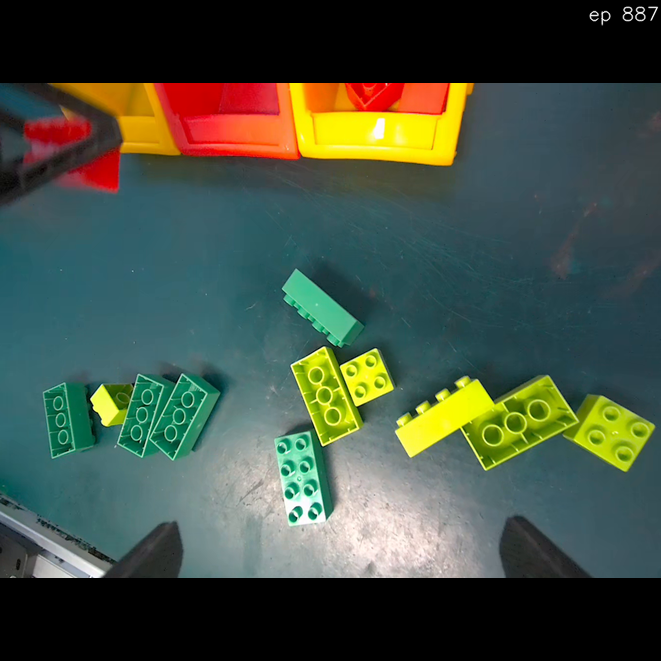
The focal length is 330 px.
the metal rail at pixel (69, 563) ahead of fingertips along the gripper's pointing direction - 15 cm.
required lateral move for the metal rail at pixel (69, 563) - Left.
